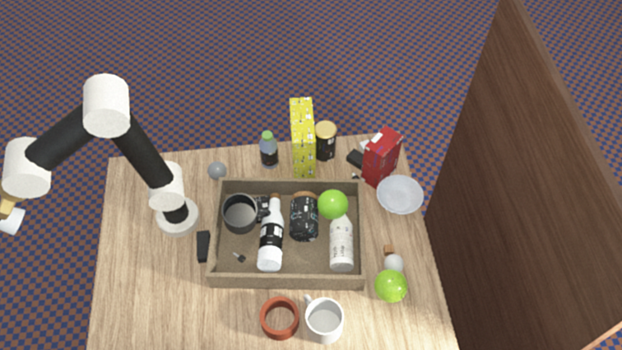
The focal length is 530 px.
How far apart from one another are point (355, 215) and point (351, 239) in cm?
11.2

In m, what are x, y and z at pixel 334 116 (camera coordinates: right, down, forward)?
(0.116, -0.289, 2.630)

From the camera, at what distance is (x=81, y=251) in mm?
2207

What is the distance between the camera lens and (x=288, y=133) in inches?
101.20

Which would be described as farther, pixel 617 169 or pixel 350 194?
pixel 617 169

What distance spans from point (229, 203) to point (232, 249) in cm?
13.6

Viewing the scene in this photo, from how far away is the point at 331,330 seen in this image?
1305 mm

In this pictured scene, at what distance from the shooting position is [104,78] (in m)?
1.070

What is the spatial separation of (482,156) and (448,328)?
49.7 centimetres

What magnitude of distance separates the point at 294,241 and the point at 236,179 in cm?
23.9

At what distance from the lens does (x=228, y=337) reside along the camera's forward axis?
1.299 m

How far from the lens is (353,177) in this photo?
155.0 cm

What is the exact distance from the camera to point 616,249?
3.087 ft

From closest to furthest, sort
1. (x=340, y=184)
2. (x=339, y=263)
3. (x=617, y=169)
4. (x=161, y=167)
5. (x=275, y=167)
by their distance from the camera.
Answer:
(x=161, y=167)
(x=339, y=263)
(x=340, y=184)
(x=275, y=167)
(x=617, y=169)

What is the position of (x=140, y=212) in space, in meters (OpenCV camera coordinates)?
(-0.486, 0.106, 1.504)

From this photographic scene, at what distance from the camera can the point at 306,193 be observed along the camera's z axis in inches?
57.02

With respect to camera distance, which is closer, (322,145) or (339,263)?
(339,263)
